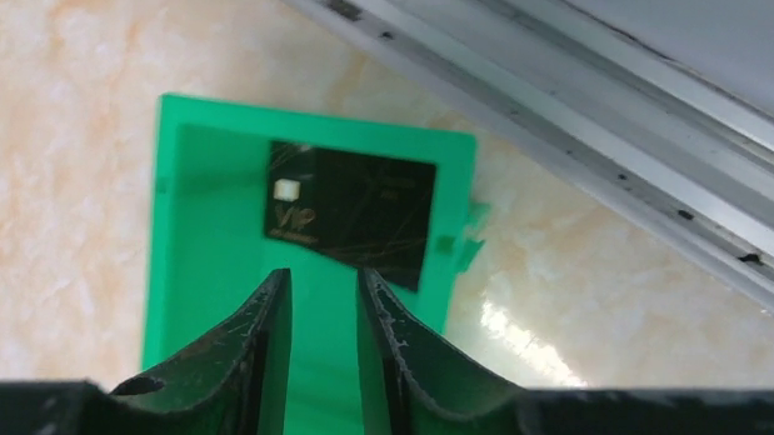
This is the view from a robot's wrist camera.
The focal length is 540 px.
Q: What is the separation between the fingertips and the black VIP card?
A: Approximately 4.1 inches
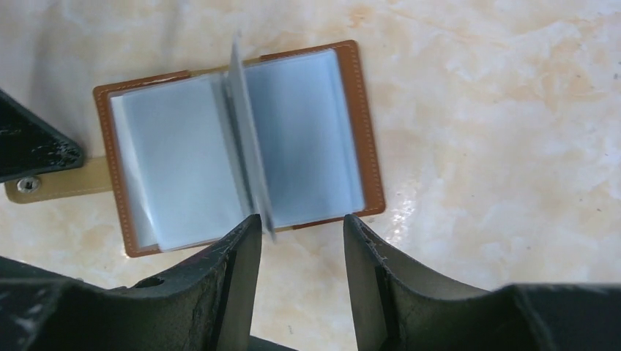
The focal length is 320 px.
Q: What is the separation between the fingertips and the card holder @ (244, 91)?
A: Approximately 2.9 inches
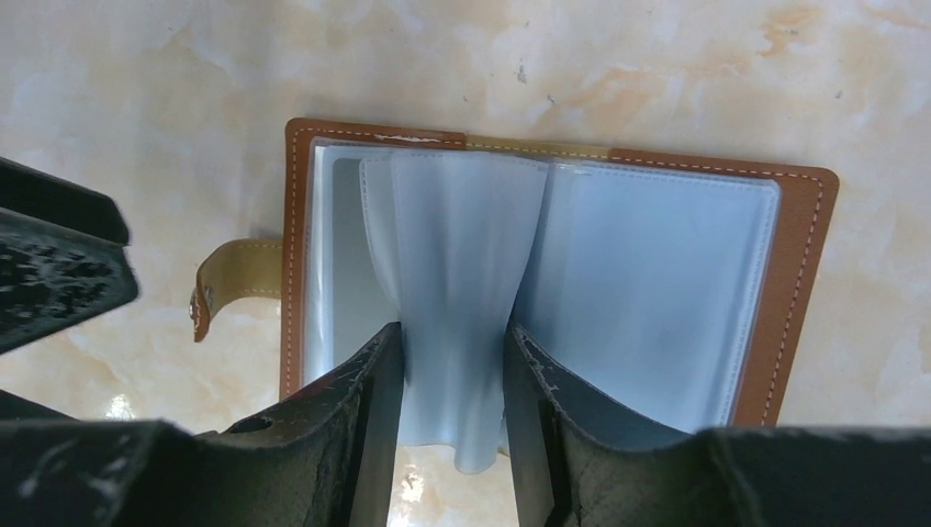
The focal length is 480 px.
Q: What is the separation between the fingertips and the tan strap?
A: Approximately 3.1 inches
